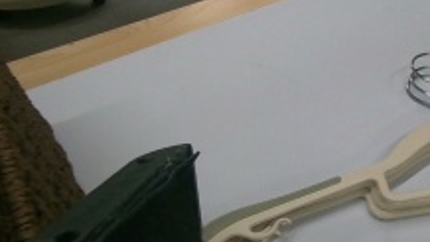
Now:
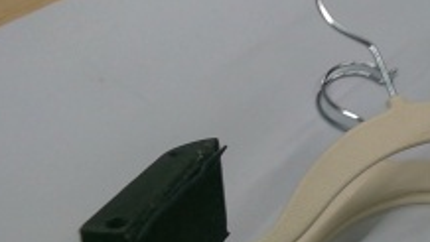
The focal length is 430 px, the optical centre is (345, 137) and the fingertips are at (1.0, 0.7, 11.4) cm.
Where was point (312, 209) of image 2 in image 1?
[409, 152]
